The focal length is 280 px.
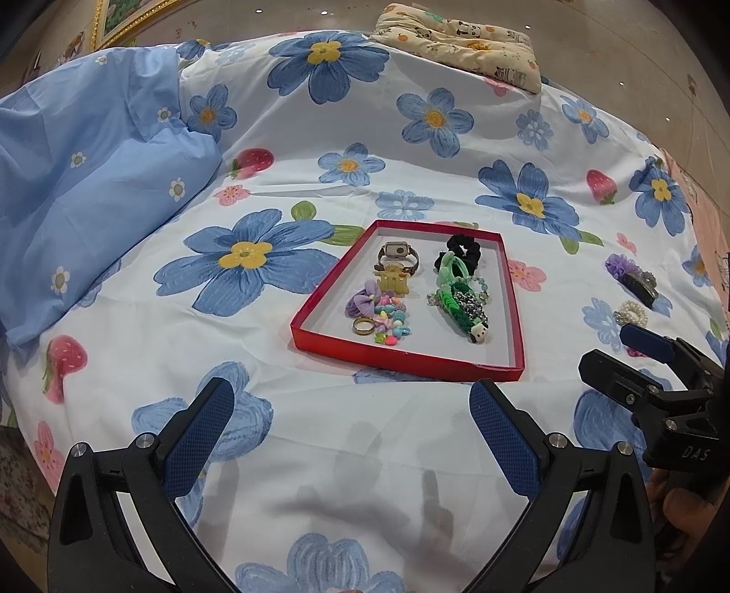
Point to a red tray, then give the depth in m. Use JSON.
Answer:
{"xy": [402, 357], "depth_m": 0.223}

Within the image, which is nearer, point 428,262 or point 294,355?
point 294,355

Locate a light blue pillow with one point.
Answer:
(78, 196)

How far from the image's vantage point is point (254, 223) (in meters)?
0.465

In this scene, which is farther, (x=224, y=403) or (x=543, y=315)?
(x=543, y=315)

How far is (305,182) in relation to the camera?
559 millimetres

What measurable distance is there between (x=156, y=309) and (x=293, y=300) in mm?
177

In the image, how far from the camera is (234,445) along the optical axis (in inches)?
5.32

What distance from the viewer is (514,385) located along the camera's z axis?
17.9 cm

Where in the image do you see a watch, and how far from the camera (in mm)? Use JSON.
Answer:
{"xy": [397, 256], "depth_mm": 402}

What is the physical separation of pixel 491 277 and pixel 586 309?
152 mm

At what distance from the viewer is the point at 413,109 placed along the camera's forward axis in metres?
0.503

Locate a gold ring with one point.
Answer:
(364, 325)

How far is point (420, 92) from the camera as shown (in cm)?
48.6

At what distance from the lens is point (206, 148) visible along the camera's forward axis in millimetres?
546

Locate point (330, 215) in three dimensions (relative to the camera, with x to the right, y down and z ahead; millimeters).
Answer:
(-39, -154, 495)

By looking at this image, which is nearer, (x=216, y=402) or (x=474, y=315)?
(x=216, y=402)

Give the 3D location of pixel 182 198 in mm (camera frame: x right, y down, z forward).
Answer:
(-366, -220, 498)

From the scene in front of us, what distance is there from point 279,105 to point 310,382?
0.622 meters

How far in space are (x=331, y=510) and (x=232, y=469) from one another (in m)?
0.060

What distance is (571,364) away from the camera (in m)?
0.217
